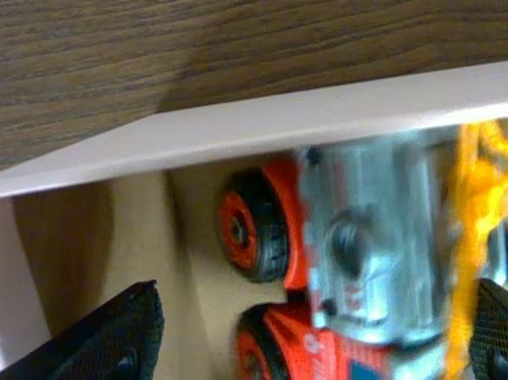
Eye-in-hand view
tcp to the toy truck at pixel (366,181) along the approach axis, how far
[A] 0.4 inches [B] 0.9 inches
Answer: B
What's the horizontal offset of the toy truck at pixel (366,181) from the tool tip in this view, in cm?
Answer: right: 1.3 centimeters
